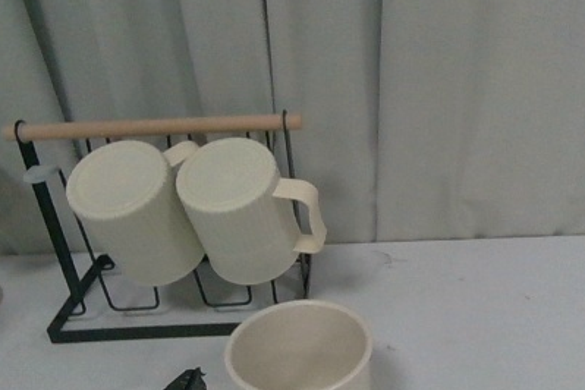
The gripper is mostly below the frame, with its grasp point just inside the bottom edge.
Operator: How far am I from the cup at x=299, y=355, measured at the fingertips?
Robot: 34.8 cm
